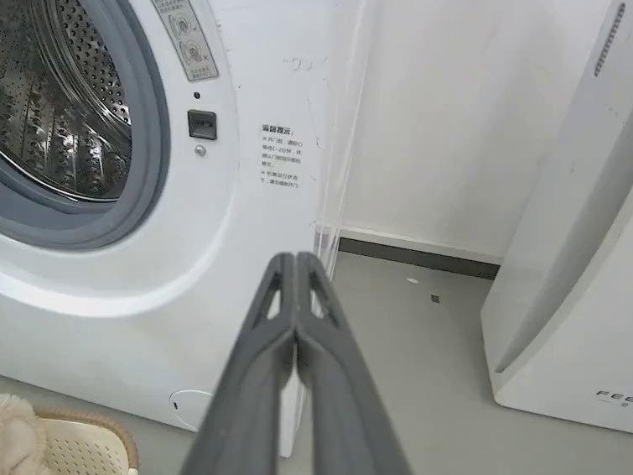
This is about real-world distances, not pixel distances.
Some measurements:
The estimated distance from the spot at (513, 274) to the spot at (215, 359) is 49 cm.
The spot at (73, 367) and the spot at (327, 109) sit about 50 cm from each other.
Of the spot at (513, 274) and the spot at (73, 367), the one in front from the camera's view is the spot at (73, 367).
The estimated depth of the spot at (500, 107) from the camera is 74 cm.
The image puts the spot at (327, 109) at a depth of 28 cm.
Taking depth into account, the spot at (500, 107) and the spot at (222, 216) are 59 cm apart.
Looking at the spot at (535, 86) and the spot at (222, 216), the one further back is the spot at (535, 86).
